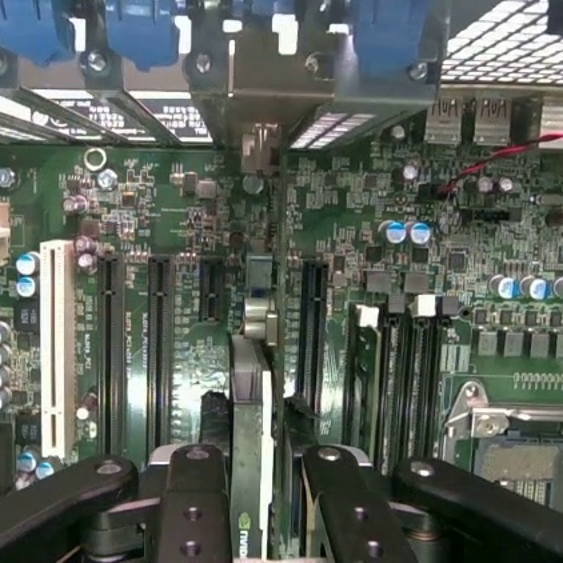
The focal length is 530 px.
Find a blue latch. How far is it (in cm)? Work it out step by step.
Location: (143, 23)
Edges: (107, 28), (175, 28)
Size in the image = 175 − 107 = 68 px
Actual size ≈ 1.1 cm
Depth = focal length × actual size / size in the image = 530 × 1.1 / 68 = 8.6 cm
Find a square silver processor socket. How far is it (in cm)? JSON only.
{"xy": [534, 450], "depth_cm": 21.5}
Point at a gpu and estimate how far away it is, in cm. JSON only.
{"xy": [252, 423], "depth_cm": 13.8}
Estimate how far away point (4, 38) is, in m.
0.090
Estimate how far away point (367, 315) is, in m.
0.194
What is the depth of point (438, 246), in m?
0.210
